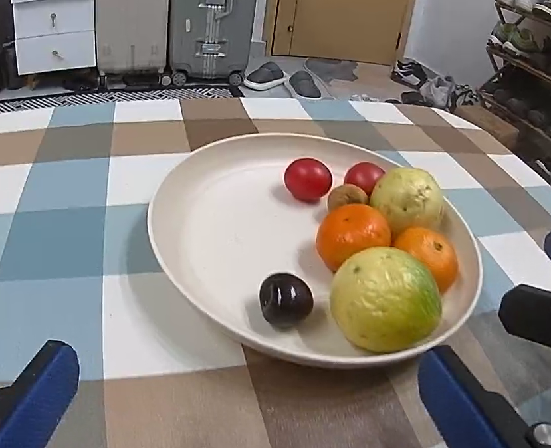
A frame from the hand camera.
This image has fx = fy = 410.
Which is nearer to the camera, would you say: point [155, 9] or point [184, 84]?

Point [155, 9]

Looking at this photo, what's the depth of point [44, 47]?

1.33 m

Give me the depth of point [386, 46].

2.34 m

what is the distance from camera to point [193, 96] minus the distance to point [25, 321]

1.36 m

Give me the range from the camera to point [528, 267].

0.27 m

